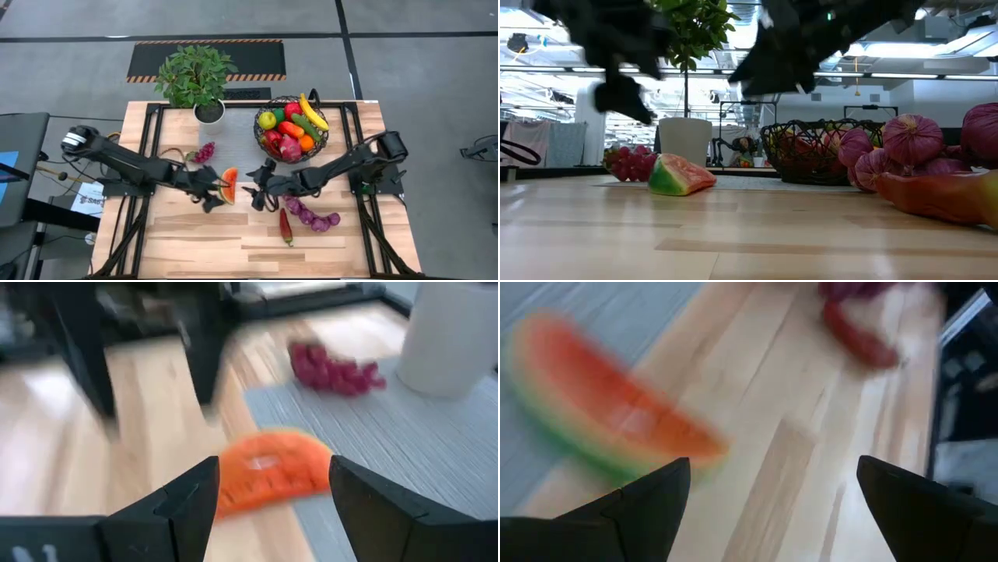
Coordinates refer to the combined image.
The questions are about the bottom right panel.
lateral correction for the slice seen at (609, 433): left
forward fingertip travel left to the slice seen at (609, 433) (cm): 6.1
